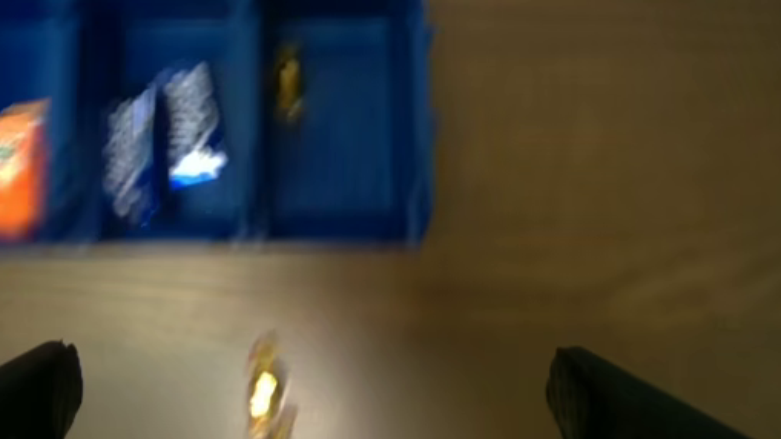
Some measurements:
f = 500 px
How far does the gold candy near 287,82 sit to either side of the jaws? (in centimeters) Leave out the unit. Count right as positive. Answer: -2.7
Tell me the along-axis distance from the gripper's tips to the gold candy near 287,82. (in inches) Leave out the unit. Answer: 10.4
